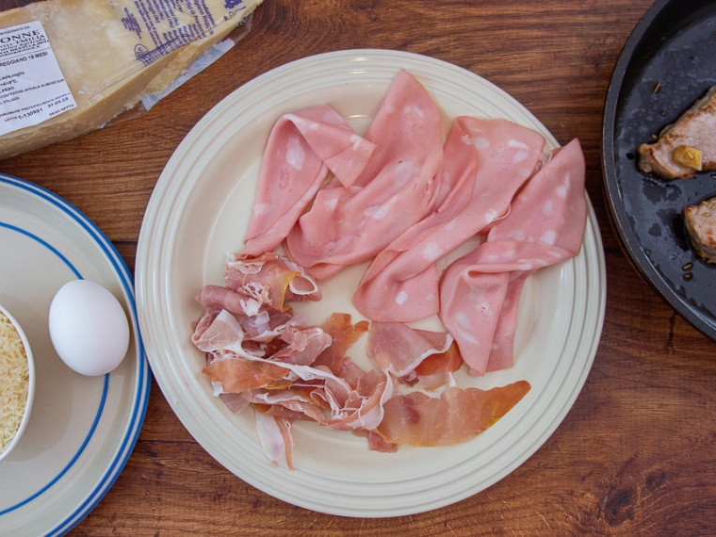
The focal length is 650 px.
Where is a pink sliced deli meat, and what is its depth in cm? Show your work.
Pixel: (513, 262)
Edge pixels: (462, 353), (579, 144)
Size in pixels = sqrt((579 - 462)**2 + (353 - 144)**2) = 240 px
Actual size ~ 15.0 cm
Depth = focal length * actual size / size in pixels = 650 * 15.0 / 240 = 40.6 cm
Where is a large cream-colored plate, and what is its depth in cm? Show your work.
Pixel: (219, 225)
Edge pixels: (187, 138), (511, 469)
Size in pixels = sqrt((511 - 187)**2 + (469 - 138)**2) = 463 px
Actual size ~ 28.5 cm
Depth = focal length * actual size / size in pixels = 650 * 28.5 / 463 = 40.0 cm
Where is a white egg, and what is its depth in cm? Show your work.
Pixel: (88, 328)
Edge pixels: (70, 282), (105, 372)
Size in pixels = sqrt((105 - 70)**2 + (372 - 282)**2) = 97 px
Actual size ~ 5.4 cm
Depth = focal length * actual size / size in pixels = 650 * 5.4 / 97 = 36.2 cm
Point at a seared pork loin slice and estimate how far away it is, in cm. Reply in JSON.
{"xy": [710, 133], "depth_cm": 38.7}
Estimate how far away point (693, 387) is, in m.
0.429
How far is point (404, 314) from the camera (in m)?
0.407
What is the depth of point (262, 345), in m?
0.404
